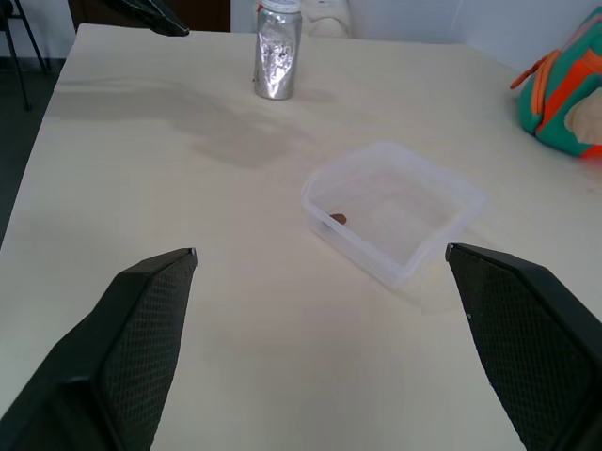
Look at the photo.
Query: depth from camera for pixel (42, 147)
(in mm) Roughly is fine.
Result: Approximately 322 mm.
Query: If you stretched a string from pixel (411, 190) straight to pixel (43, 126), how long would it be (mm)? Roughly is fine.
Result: Approximately 353 mm.
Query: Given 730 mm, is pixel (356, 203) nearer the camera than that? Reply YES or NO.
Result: YES.
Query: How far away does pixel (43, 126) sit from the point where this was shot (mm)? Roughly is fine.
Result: Approximately 346 mm.
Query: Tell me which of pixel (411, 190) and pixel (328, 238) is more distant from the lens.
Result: Pixel (411, 190).
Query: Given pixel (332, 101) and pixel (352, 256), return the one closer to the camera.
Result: Pixel (352, 256).
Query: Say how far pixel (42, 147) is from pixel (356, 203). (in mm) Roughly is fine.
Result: Approximately 279 mm.
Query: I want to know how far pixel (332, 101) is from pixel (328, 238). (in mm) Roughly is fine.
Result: Approximately 266 mm.
